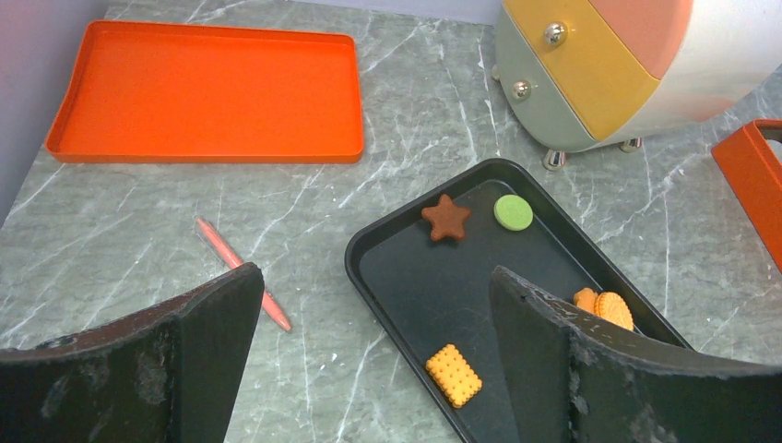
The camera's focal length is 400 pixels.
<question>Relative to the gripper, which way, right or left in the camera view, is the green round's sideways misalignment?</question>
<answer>right</answer>
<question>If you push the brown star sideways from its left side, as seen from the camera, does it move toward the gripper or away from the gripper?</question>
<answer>away from the gripper</answer>
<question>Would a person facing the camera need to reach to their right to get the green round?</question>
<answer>no</answer>
